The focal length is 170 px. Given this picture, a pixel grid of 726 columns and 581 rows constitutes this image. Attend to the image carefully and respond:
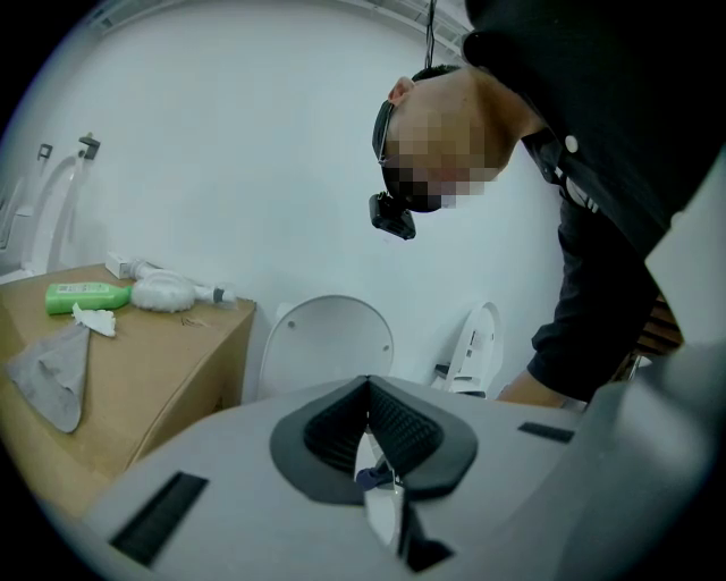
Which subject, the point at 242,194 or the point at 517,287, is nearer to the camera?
the point at 242,194

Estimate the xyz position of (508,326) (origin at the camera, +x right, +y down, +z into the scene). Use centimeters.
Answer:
(112.9, 27.0, 107.4)

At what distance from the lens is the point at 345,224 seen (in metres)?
0.592

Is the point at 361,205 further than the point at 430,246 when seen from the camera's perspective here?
No

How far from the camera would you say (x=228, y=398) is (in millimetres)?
410

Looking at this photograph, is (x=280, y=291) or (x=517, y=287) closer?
(x=280, y=291)

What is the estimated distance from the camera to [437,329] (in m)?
0.825

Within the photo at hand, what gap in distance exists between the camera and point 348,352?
1.500 ft

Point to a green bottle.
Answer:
(85, 299)

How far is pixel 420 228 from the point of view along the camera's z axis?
2.246ft

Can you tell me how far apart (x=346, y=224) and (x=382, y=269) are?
22.3cm

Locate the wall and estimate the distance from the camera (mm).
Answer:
(262, 149), 448 mm

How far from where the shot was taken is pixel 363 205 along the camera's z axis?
59.7 cm

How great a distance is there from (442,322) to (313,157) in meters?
0.929

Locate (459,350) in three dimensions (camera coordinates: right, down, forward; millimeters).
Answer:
(480, 290, 755)

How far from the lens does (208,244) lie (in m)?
0.460

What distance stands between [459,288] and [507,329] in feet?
2.416

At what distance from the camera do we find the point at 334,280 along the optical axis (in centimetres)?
62.1

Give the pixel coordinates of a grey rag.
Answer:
(51, 373)

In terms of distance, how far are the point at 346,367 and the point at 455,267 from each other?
0.686 meters
